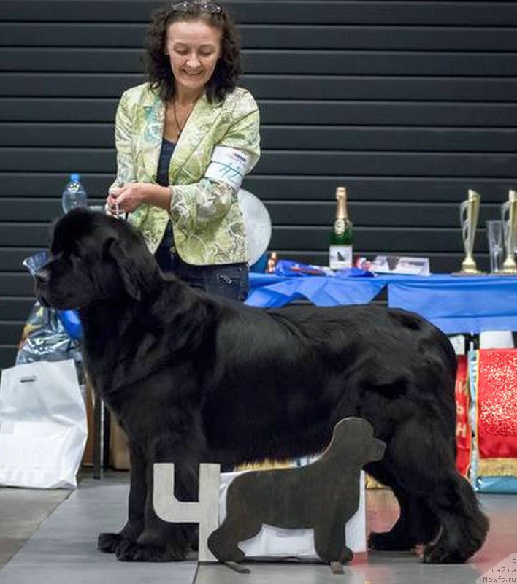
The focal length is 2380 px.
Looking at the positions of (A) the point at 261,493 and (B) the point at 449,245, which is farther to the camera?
(B) the point at 449,245

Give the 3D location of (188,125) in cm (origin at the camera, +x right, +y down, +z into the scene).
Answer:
(-25, -59, 848)

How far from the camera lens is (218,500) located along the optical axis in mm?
7710

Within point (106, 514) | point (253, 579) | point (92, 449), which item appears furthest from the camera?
point (92, 449)

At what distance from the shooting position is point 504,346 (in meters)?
11.7

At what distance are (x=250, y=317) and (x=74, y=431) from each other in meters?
3.31

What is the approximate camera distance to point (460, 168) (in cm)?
1348

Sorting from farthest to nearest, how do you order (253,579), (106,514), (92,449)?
(92,449)
(106,514)
(253,579)

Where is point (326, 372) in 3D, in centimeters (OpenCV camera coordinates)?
(23, 27, 790)

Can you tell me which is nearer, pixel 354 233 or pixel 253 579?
pixel 253 579

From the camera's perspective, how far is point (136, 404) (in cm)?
778

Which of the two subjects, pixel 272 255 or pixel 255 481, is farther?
pixel 272 255

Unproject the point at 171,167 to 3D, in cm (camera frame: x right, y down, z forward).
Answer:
(-31, -44, 850)

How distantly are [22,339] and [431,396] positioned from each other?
15.3 feet

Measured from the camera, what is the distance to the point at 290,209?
13496 mm

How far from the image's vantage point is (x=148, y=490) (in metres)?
7.78

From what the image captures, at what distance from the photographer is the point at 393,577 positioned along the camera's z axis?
7.67 meters

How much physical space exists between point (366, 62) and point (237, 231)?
4957 mm

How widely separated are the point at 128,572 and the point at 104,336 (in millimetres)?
781

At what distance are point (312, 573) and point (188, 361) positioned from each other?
2.64 feet

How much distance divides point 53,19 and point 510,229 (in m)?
3.19

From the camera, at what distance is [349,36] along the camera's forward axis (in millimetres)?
13436

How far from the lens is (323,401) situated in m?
7.91
